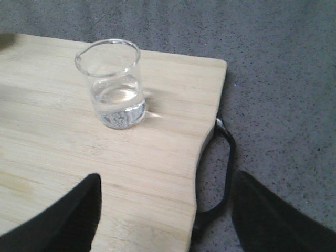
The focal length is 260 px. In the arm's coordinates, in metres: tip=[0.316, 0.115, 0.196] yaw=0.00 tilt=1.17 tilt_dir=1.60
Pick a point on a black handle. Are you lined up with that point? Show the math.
Black handle: pixel (230, 171)
Going straight down, the gripper lands at: (177, 240)
Gap right in the picture ≈ 0.042 m
Gap up in the picture ≈ 0.052 m
Picture right, in the arm's axes = (cos(yaw), sin(yaw)) = (cos(0.00), sin(0.00)) = (1.000, 0.000)
Picture up, in the arm's axes = (-sin(yaw), cos(yaw)) = (0.000, 1.000)
Move = gap right * picture right + gap up * picture up = 0.042 * (1.000, 0.000) + 0.052 * (0.000, 1.000) = (0.042, 0.052) m
New position = tip + move = (0.316, 0.115) + (0.042, 0.052) = (0.358, 0.167) m
Distance to move = sqrt(0.042^2 + 0.052^2) = 0.067 m
Lined up (within 0.02 m)? 0.067 >= 0.02, so no
